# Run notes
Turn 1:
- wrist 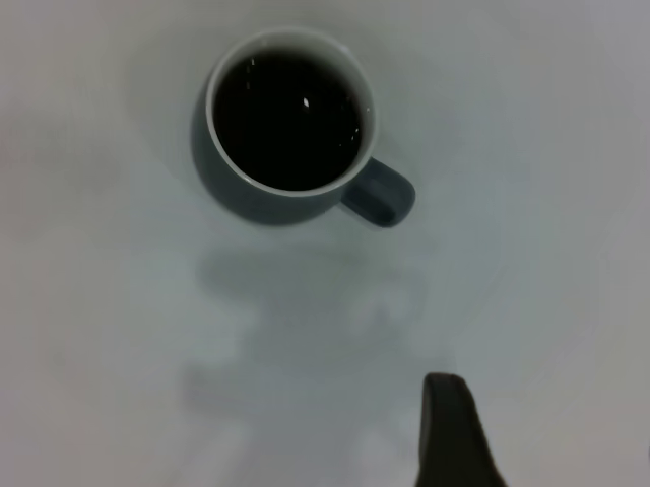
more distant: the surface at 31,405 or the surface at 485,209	The surface at 485,209
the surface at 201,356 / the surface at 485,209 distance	206 millimeters
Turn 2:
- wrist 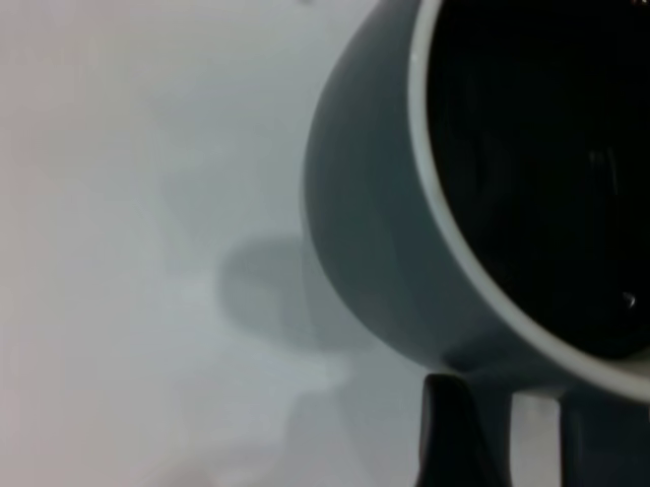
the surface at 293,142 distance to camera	180 millimeters
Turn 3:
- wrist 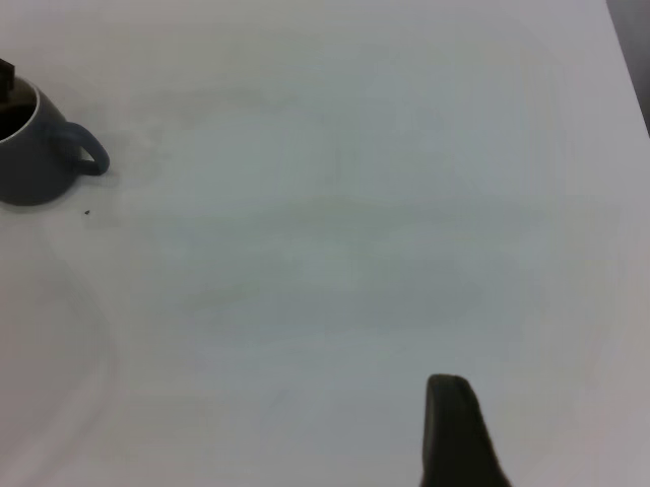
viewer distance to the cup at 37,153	528 millimeters
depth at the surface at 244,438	466 millimeters
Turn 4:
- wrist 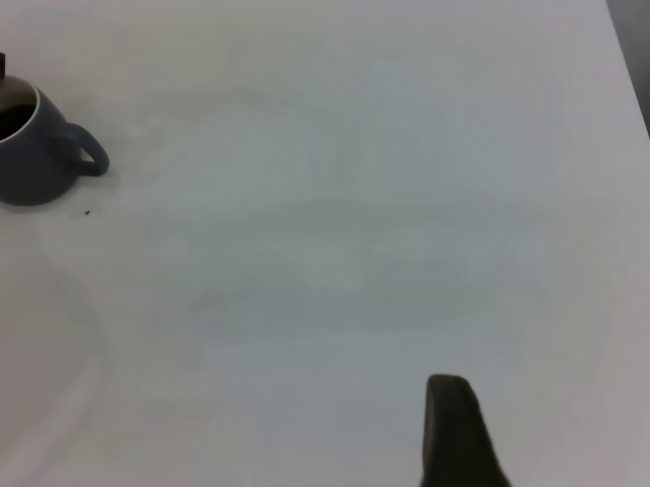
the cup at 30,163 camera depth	530 millimeters
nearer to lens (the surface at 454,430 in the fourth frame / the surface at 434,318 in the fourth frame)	The surface at 454,430 in the fourth frame
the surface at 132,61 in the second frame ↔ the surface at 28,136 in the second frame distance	35 millimeters
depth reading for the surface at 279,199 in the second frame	179 millimeters
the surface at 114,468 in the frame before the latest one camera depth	458 millimeters
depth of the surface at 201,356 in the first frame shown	359 millimeters
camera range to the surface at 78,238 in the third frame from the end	169 millimeters
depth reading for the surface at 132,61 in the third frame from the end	173 millimeters
